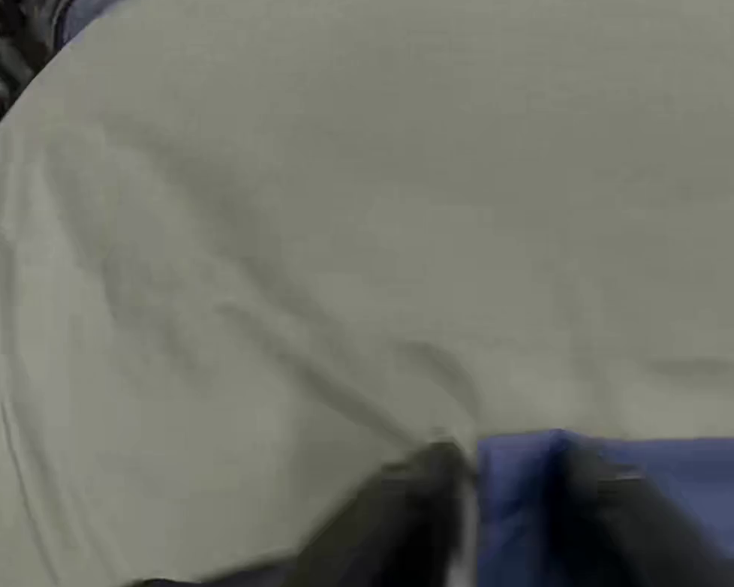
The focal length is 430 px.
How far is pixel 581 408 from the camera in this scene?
0.355ft

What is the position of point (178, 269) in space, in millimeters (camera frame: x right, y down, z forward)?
(-88, -9, 190)

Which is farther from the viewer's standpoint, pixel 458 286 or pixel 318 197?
pixel 318 197

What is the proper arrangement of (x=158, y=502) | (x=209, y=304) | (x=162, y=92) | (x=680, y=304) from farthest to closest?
(x=162, y=92) > (x=209, y=304) > (x=158, y=502) > (x=680, y=304)

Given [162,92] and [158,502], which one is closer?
[158,502]

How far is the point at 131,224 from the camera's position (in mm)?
223

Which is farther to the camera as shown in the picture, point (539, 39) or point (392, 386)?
point (539, 39)

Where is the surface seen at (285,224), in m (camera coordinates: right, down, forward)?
(-0.035, -0.028, 0.179)

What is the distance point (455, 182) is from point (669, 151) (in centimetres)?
8.9

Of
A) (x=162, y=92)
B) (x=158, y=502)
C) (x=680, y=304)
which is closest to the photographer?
(x=680, y=304)

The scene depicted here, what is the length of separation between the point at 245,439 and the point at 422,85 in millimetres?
175

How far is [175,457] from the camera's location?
14.8 centimetres

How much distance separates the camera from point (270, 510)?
5.04 inches

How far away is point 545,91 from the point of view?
16.9 centimetres

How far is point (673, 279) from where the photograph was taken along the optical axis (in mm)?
112

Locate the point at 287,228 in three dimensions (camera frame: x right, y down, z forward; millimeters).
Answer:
(-34, -26, 177)

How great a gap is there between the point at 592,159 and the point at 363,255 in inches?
3.79

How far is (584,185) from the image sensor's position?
0.139 m

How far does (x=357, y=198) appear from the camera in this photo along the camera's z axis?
172 millimetres

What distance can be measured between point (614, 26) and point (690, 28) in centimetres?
4.8

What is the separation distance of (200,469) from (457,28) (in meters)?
0.253

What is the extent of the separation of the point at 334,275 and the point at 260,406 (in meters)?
0.053

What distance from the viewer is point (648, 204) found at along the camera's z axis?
126 millimetres
